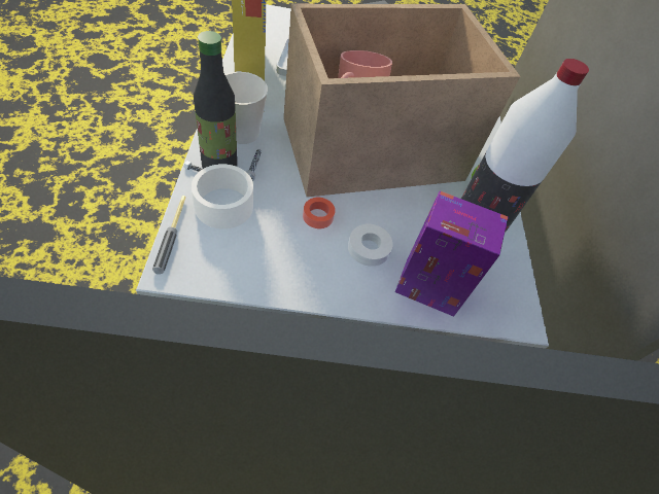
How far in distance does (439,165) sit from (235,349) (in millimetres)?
672

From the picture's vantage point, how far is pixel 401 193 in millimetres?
819

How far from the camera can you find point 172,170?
76.47 inches

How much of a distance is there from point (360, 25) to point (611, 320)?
60.8 cm

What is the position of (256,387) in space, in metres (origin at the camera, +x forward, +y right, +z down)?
(0.235, -0.036, 0.070)

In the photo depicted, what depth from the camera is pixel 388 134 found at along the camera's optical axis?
2.340 ft

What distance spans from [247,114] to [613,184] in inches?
23.85

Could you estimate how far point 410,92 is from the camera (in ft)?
2.153

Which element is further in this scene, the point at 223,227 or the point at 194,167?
the point at 194,167

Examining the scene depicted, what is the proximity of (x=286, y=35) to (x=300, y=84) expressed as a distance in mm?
408

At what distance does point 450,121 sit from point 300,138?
24.1cm

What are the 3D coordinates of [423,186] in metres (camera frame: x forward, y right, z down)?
(0.837, 0.168, -0.108)

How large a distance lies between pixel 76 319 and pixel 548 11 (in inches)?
47.61

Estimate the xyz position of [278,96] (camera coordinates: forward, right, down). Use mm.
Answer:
(932, -101, -300)

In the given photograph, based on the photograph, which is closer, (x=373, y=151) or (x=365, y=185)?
(x=373, y=151)

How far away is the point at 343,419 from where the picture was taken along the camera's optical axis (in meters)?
0.267

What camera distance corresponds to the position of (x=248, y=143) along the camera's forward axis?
2.764 feet

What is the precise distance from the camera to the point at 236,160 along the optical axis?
79.0 cm

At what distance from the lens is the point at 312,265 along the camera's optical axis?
70.9 cm

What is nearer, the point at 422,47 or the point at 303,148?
the point at 303,148

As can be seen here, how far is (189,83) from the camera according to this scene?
2.280m
